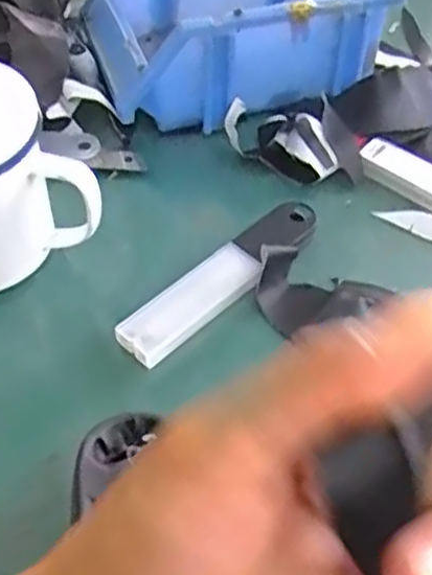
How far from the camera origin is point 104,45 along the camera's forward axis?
0.477 metres

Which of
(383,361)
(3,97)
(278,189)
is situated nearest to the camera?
(383,361)

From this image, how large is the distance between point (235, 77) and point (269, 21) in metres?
0.038

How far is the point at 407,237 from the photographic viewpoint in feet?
1.350

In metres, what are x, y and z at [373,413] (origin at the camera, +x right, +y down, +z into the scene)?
(0.030, 0.024, 0.139)

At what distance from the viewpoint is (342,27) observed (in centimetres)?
44.0

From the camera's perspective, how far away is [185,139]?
0.469 meters

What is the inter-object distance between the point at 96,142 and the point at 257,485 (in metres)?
0.336

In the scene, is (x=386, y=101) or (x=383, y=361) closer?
(x=383, y=361)

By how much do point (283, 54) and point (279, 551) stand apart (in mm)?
362

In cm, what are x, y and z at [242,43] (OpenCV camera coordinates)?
(1.5, -14.2, 42.6)

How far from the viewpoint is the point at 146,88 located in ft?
1.410

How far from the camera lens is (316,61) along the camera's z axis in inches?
18.36

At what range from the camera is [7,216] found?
34.5 centimetres

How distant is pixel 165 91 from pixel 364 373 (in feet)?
1.099

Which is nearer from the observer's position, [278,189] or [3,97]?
[3,97]

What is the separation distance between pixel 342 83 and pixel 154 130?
12.5 cm

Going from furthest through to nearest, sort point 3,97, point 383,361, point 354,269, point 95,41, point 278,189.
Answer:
point 95,41, point 278,189, point 354,269, point 3,97, point 383,361

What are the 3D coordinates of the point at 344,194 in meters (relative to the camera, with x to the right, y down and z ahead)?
(0.076, -0.055, 0.431)

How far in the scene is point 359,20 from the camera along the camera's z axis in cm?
44.0

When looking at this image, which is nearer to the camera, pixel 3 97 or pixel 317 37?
pixel 3 97

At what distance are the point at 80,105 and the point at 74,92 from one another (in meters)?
0.017

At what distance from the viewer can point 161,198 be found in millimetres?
429
